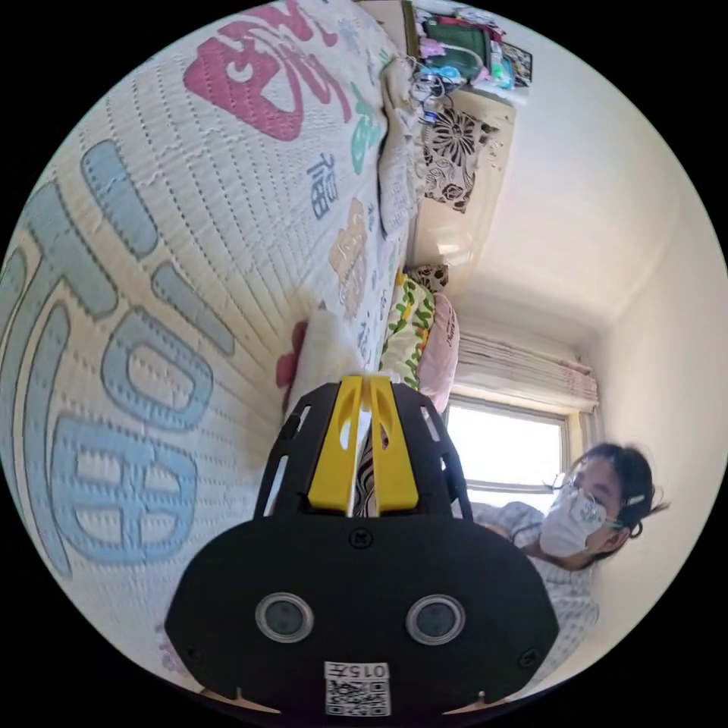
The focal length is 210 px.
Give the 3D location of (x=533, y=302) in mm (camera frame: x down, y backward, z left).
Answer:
(-713, -1774, -1753)

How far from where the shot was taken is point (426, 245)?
1586 mm

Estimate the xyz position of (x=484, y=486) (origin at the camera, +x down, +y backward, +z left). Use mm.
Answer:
(1212, -1830, -1216)

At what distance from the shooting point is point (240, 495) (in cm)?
13.6

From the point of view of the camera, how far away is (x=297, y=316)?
19.6 cm

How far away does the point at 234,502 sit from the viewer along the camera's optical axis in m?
0.129

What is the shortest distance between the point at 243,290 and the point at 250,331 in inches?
1.13

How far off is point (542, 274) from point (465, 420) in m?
1.676

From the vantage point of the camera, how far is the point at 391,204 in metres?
0.429

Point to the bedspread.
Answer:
[189,227]

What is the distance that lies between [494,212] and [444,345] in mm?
1176

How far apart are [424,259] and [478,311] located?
89.9 cm

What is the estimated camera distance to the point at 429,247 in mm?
1601

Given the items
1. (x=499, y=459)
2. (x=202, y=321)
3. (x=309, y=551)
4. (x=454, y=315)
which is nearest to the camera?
(x=309, y=551)

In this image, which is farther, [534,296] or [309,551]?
[534,296]

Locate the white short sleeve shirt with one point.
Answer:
(324,350)

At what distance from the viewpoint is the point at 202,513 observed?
0.094 metres

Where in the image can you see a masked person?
(588, 516)

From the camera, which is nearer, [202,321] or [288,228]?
[202,321]

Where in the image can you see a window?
(508, 447)

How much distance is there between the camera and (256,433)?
0.157 m
